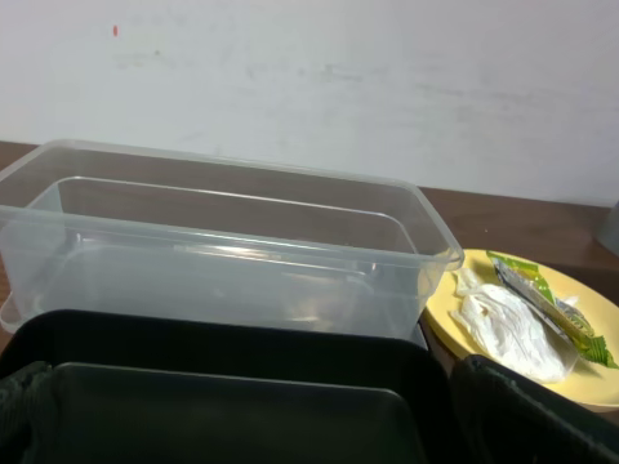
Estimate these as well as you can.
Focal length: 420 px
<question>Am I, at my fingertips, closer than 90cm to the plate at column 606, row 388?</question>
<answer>yep</answer>
